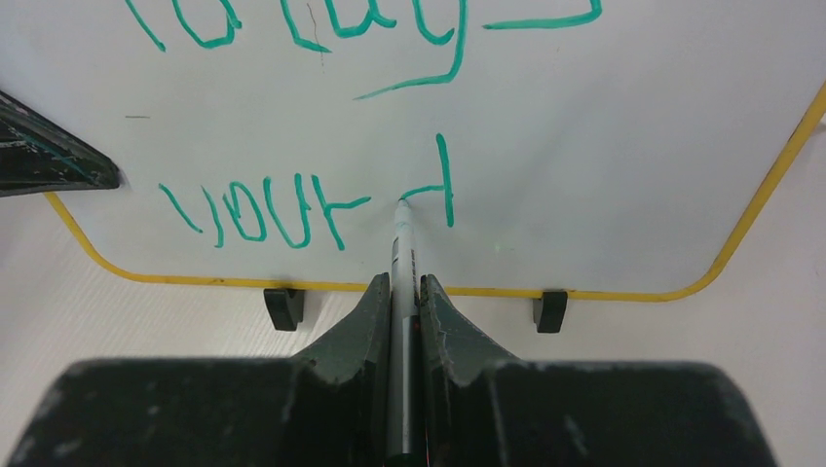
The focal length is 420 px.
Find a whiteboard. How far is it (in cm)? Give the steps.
Pixel: (575, 124)
Edges: (97, 149), (796, 149)
Apparent size = 796 - 97 = 699 px
Actual size ~ 30.6 cm
Depth = focal length * actual size / apparent size = 420 * 30.6 / 699 = 18.4 cm
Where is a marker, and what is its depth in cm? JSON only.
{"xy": [405, 393], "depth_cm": 9.2}
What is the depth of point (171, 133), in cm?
18.9
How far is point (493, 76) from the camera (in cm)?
16.1
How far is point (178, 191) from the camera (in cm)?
21.1
